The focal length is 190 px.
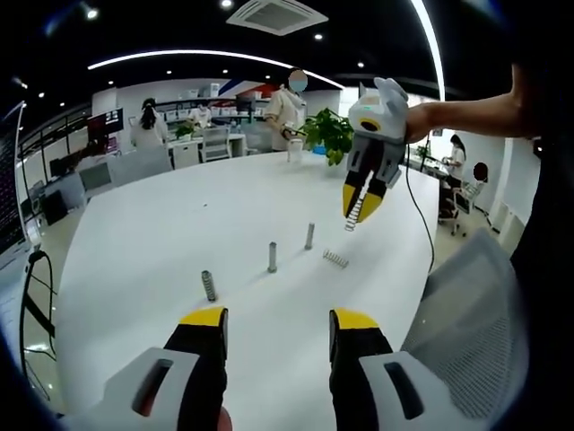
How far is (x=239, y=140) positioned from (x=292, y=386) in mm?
3369

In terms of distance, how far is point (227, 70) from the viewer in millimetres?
4288

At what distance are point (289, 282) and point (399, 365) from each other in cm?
26.8

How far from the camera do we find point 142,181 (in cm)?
78.2

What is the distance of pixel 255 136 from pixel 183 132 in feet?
5.04

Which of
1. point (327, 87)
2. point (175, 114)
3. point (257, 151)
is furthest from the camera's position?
point (327, 87)

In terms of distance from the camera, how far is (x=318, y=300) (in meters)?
0.28

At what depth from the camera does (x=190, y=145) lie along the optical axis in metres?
2.51

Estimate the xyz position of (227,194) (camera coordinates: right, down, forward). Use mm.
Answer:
(-188, -101, 626)

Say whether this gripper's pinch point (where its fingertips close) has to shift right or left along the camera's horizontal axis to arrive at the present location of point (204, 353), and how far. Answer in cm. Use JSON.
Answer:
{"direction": "left", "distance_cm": 3.5}

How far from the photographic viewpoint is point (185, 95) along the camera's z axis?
4.00 meters

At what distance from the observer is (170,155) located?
2.39 meters

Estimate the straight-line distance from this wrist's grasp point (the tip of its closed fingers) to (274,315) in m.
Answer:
0.15

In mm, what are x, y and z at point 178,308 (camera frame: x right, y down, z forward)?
(-158, 129, 239)

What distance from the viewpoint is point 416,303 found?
9.97 inches

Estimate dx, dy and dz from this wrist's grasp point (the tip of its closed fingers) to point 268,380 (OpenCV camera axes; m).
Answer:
(-0.019, 0.123, 0.049)

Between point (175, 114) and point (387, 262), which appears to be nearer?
point (387, 262)

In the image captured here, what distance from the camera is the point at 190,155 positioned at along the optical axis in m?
2.57

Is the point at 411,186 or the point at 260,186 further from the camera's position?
the point at 411,186

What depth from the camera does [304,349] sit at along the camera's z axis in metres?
0.20

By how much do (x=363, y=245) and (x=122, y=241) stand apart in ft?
1.97

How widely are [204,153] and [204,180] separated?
7.731 feet

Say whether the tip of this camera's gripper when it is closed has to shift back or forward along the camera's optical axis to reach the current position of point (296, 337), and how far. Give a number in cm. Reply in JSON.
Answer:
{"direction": "forward", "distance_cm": 10.4}

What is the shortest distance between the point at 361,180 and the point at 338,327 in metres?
0.23

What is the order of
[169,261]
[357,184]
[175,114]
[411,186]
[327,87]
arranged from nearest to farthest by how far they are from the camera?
1. [357,184]
2. [169,261]
3. [411,186]
4. [175,114]
5. [327,87]

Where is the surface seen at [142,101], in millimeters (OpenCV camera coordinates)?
(-3913, -3433, 3352)

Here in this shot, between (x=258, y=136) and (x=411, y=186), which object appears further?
(x=258, y=136)
